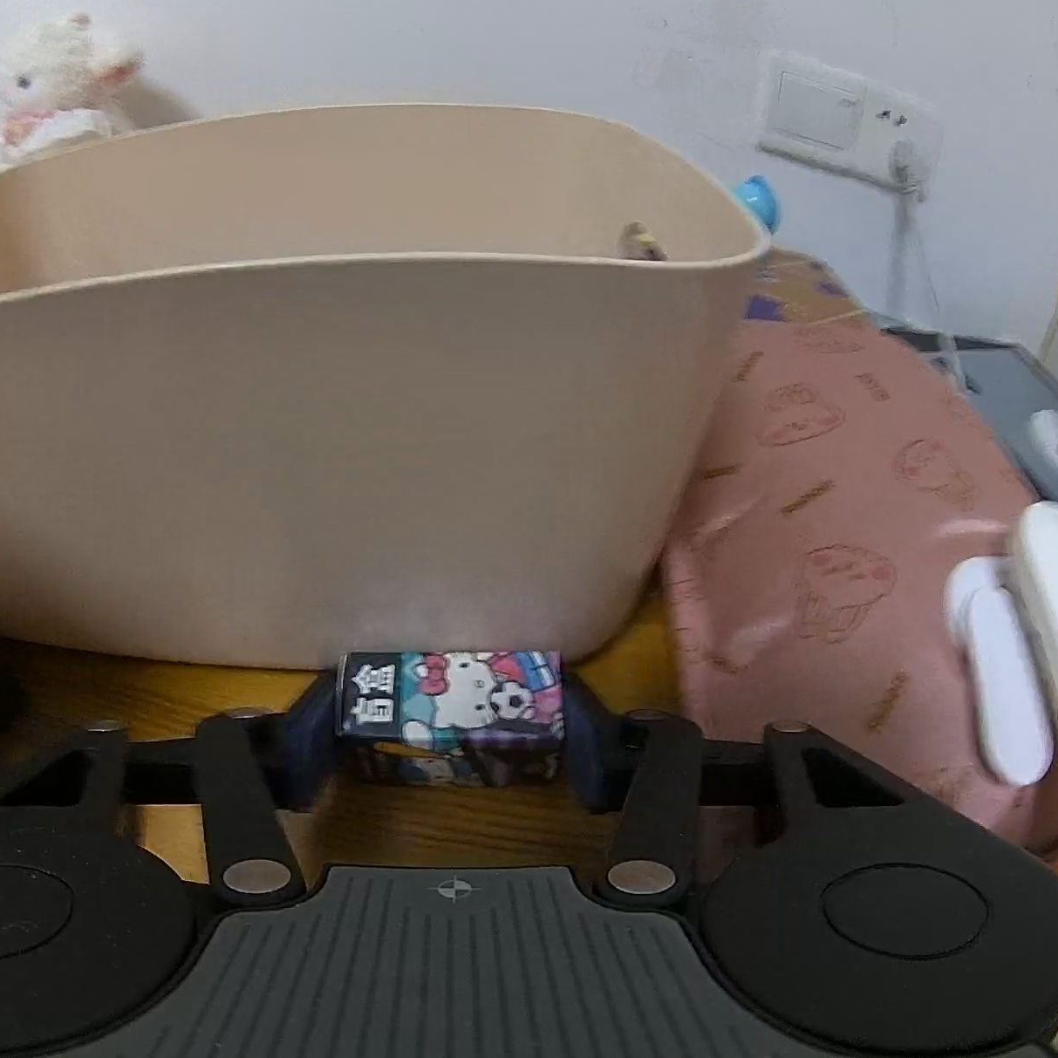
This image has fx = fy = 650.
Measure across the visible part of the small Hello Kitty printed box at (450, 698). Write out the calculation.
True span ≈ 3.1 cm
Opposite edges: (450, 651), (450, 784)
Apparent span = 784 - 651 = 133 px
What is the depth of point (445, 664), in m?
0.149
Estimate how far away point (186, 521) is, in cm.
11.9
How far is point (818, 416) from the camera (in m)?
0.158
